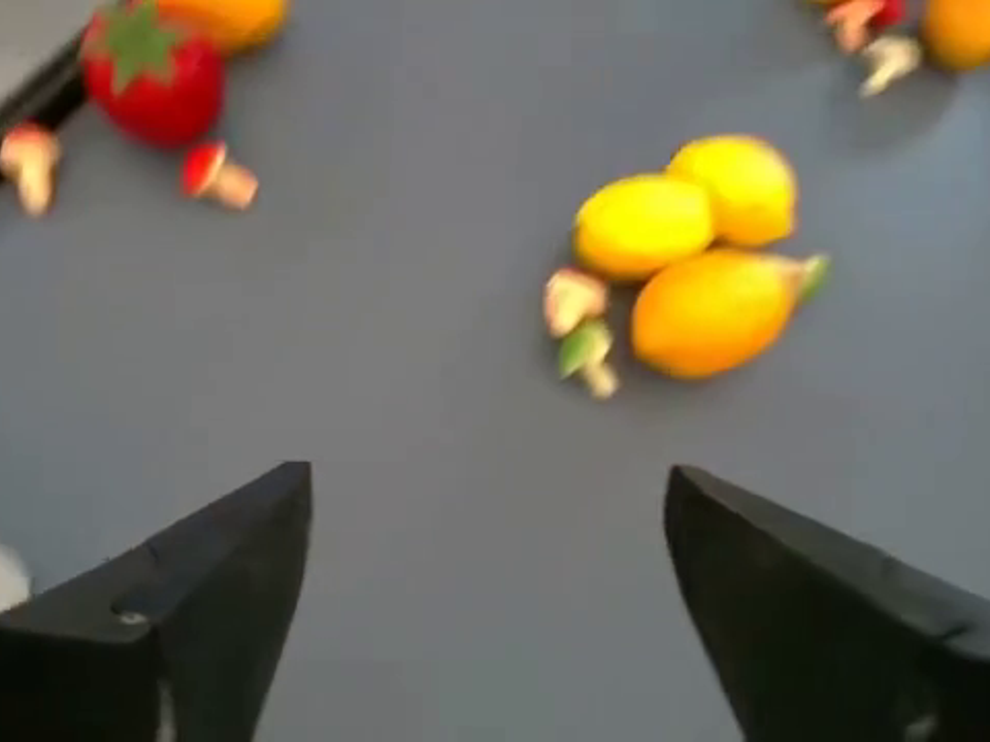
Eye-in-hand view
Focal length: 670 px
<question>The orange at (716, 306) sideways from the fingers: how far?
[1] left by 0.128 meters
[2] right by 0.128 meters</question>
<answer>2</answer>
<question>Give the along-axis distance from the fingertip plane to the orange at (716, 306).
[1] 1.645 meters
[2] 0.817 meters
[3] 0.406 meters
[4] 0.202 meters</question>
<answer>4</answer>
